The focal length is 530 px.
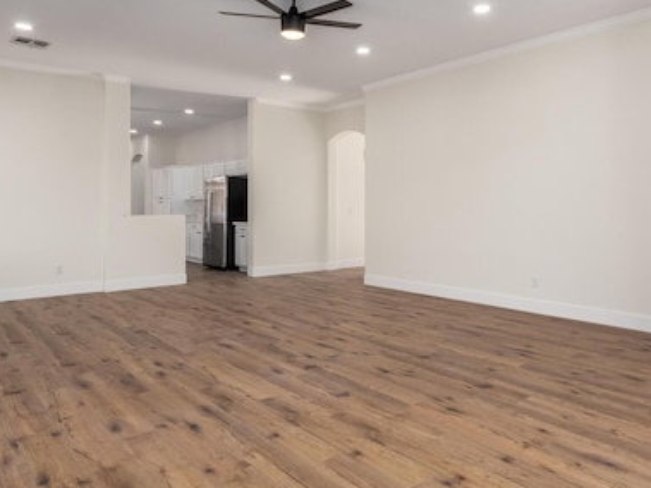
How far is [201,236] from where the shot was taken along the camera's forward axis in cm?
1025

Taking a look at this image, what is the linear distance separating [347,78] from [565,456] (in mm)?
5691

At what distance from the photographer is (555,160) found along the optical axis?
17.5ft

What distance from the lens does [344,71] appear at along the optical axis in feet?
22.0

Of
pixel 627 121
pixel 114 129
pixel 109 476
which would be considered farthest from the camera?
pixel 114 129

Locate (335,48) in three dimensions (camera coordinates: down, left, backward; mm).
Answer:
(-2165, -120, -5716)

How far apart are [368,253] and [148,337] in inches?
147

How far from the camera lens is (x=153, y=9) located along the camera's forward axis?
4604 millimetres

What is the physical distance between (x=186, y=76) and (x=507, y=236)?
15.2 ft

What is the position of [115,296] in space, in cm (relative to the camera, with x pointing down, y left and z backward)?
(65, 265, -692)

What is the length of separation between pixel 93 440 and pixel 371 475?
1.41 metres

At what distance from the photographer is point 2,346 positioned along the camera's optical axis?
4612mm

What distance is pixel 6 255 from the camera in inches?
261

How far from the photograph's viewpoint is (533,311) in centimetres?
561

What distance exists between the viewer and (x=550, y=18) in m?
4.71

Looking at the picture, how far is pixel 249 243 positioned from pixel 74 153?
2881 millimetres

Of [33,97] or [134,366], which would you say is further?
[33,97]

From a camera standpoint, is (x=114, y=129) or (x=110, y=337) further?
(x=114, y=129)

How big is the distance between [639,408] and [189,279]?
22.2 feet

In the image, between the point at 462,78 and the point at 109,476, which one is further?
the point at 462,78

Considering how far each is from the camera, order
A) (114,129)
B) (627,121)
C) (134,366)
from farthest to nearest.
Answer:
(114,129)
(627,121)
(134,366)

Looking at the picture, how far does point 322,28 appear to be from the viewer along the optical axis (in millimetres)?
5015

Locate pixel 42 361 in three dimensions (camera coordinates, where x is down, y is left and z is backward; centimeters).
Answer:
(87, 212, -415)
